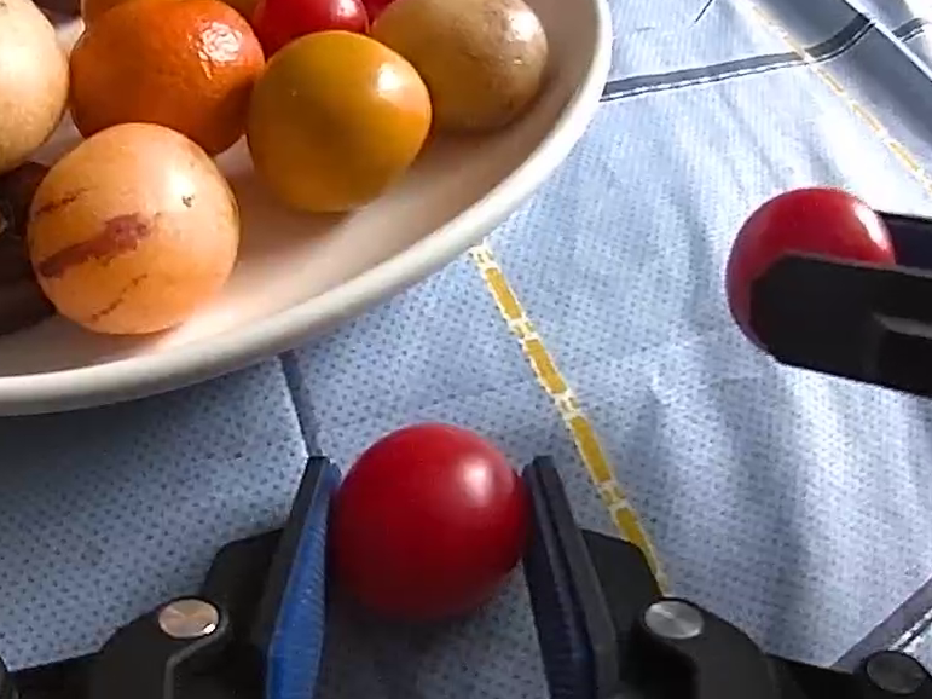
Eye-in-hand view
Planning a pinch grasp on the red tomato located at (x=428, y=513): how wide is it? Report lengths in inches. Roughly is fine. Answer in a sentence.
I'd put it at 1 inch.
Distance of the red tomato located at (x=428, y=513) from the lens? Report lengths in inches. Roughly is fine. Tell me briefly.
4 inches.
